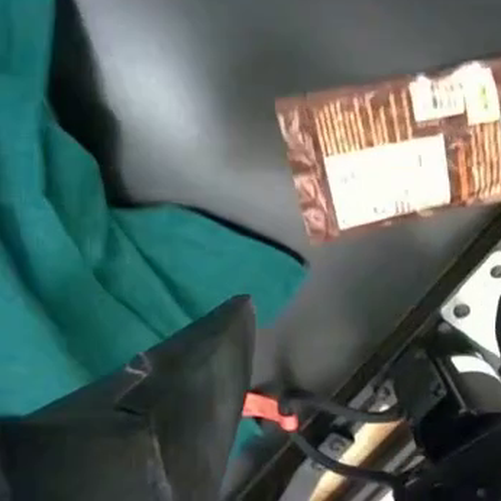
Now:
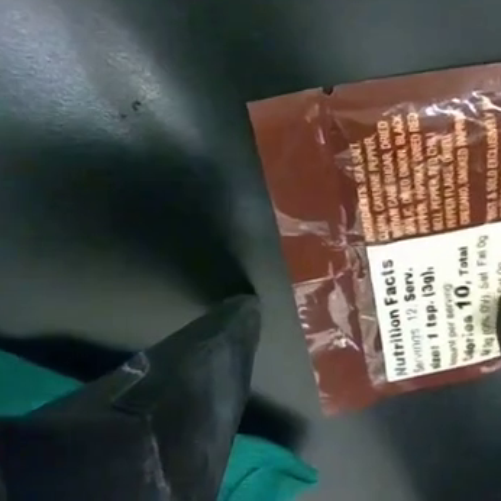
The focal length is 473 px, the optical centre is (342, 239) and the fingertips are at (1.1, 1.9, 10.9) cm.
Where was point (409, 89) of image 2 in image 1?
[336, 92]
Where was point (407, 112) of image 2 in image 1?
[335, 102]
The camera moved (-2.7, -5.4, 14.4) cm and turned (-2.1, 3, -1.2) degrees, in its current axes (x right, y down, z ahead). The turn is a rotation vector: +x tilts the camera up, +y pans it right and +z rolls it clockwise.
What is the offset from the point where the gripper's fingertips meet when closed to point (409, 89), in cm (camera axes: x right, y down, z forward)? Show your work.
Match in image 1: (336, 92)
Lens distortion: small
With the camera's turn undone = (336, 92) rotated by (2.1, -3, 1.2) degrees = (314, 72)
Disparity in x = 314 - 409 = -95 px
Pixels from centre = 314 - 342 = -28 px
Depth = (focal length * move right - pixels from centre * move ahead) / disparity = (473 * (-2.7) - (-28) * 14.4) / (-95) = (-1277.1 - (-403.2)) / (-95) = -873.9 / (-95) = 9.2 cm
Right of the camera = (x - centre x) * depth / focal length = (409 - 342) * 9.2 / 473 = 1.3 cm
Down from the camera = (y - centre y) * depth / focal length = (89 - 239) * 9.2 / 473 = -2.9 cm
Offset = (right, down, depth) - fingertips = (1.3, -2.9, 9.2) - (1.1, 1.9, 10.9) = (0.2, -4.8, -1.7) cm
Between the fingers? no
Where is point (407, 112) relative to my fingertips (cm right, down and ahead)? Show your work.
Match in image 1: (335, 102)
Lens distortion: small
With the camera's turn undone = (335, 102) rotated by (2.1, -3, 1.2) degrees = (313, 82)
Disparity in x = 313 - 407 = -94 px
Pixels from centre = 313 - 342 = -29 px
Depth = (focal length * move right - pixels from centre * move ahead) / disparity = (473 * (-2.7) - (-29) * 14.4) / (-94) = (-1277.1 - (-417.6)) / (-94) = -859.5 / (-94) = 9.1 cm
Right of the camera = (x - centre x) * depth / focal length = (407 - 342) * 9.1 / 473 = 1.3 cm
Down from the camera = (y - centre y) * depth / focal length = (112 - 239) * 9.1 / 473 = -2.4 cm
Offset = (right, down, depth) - fingertips = (1.3, -2.4, 9.1) - (1.1, 1.9, 10.9) = (0.2, -4.3, -1.8) cm
Between the fingers? no
